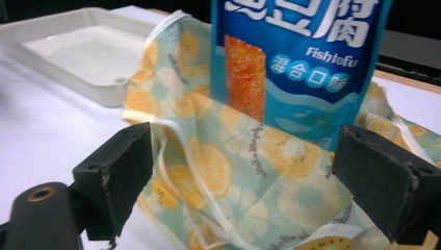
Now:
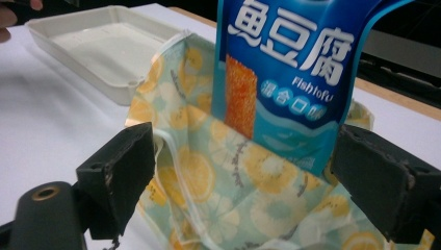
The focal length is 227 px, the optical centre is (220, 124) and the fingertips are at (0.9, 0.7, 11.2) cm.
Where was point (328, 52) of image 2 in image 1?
[346, 13]
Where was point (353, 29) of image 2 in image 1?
out of view
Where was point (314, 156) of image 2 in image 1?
[330, 136]
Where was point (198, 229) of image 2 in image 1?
[224, 229]
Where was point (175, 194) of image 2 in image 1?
[187, 194]
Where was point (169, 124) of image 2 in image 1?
[174, 112]
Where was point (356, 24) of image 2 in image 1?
out of view
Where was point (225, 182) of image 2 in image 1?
[244, 172]
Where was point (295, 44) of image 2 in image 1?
[307, 10]
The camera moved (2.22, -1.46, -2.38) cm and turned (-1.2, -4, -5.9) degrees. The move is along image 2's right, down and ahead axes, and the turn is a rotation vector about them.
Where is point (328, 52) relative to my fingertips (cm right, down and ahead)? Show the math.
Same point in image 1: (346, 13)
Lens distortion: small
With the camera's turn undone = (346, 13) rotated by (1.2, 4, 5.9) degrees = (381, 17)
Parallax in x = 381 - 328 = 53 px
Pixels from centre = 381 - 220 = 161 px
Depth = (focal length * move right - pixels from centre * move ahead) / parallax = (227 * 2.22 - 161 * (-2.38)) / 53 = (503.94 - (-383.18)) / 53 = 887.12 / 53 = 16.7 cm
Right of the camera = (x - centre x) * depth / focal length = (328 - 220) * 16.7 / 227 = 7.9 cm
Down from the camera = (y - centre y) * depth / focal length = (52 - 124) * 16.7 / 227 = -5.3 cm
Offset = (right, down, depth) - fingertips = (7.9, -5.3, 16.7) - (0.9, 0.7, 11.2) = (7.0, -6.0, 5.5) cm
Between the fingers? no
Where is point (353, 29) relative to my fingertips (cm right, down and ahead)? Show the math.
Same point in image 1: out of view, so can't triangulate
Depth ≈ 14.4 cm
Right of the camera = (x - centre x) * depth / focal length = (353 - 220) * 14.4 / 227 = 8.4 cm
Down from the camera = (y - centre y) * depth / focal length = (29 - 124) * 14.4 / 227 = -6.0 cm
Offset = (right, down, depth) - fingertips = (8.4, -6.0, 14.4) - (0.9, 0.7, 11.2) = (7.5, -6.7, 3.2) cm
Between the fingers? no
